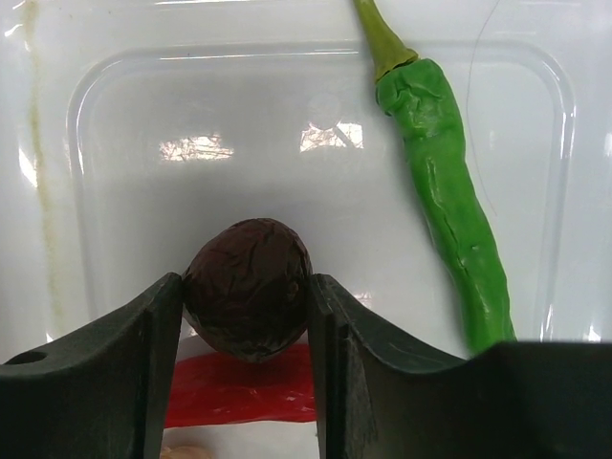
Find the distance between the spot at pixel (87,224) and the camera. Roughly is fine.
0.16 m

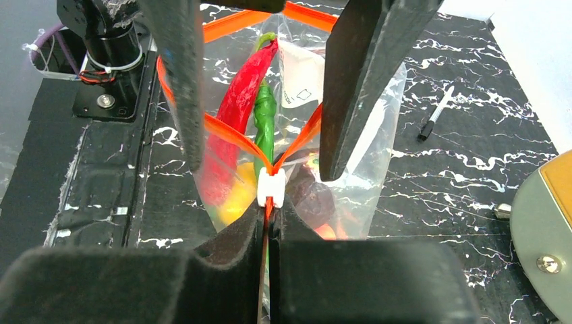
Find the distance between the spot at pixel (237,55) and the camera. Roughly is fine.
0.45 m

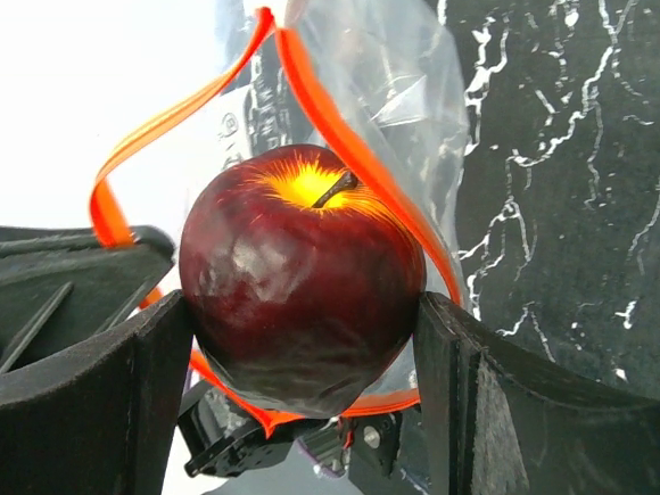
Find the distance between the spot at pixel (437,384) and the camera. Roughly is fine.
0.09 m

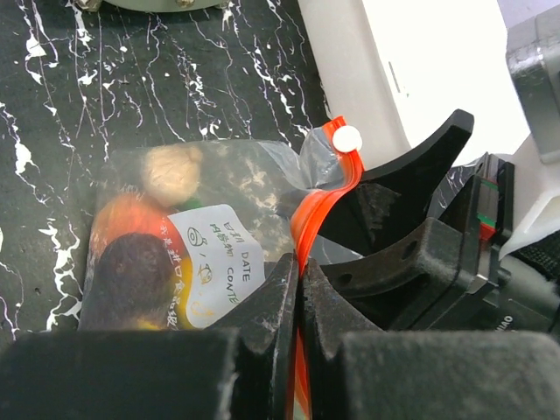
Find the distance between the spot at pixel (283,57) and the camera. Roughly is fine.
0.52 m

